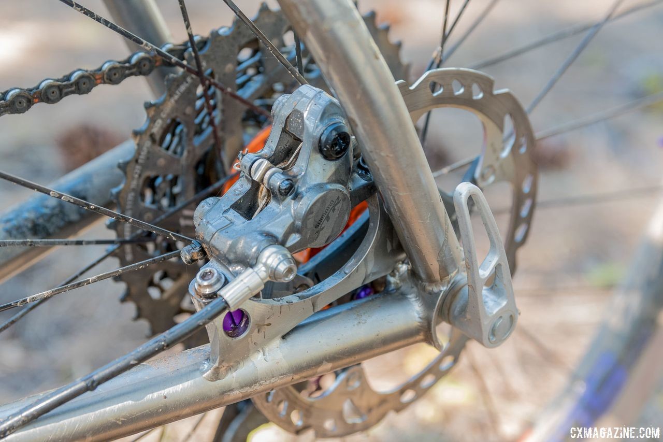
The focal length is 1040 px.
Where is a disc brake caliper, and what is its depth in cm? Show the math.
Location: (281, 201)
Endpoints: (215, 366), (335, 99)
Size in the image = sqrt((335 - 215)**2 + (366 - 99)**2) = 293 px
True size ~ 9.1 cm
Distance from the camera = focal length * true size / size in the image = 1040 * 9.1 / 293 = 32.3 cm
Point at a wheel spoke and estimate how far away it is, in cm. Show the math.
Location: (298, 53)
Endpoints: (293, 30), (302, 76)
Size in the image = sqrt((302 - 293)**2 + (76 - 30)**2) = 47 px
True size ~ 1.7 cm
Distance from the camera = focal length * true size / size in the image = 1040 * 1.7 / 47 = 37.6 cm
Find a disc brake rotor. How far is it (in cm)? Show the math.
Location: (488, 172)
Endpoints: (331, 435), (509, 93)
Size in the image = sqrt((509 - 331)**2 + (435 - 93)**2) = 386 px
True size ~ 14.9 cm
Distance from the camera = focal length * true size / size in the image = 1040 * 14.9 / 386 = 40.1 cm
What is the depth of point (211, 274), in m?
0.311
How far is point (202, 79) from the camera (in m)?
0.397
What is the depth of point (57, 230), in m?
0.414
